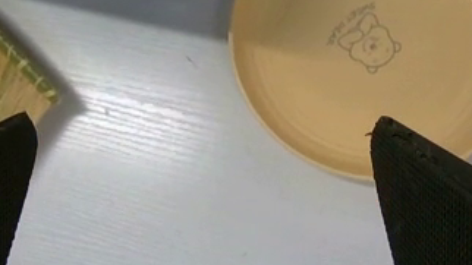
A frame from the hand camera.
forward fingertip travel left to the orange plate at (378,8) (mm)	210
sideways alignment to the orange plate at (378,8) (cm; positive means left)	-11.5
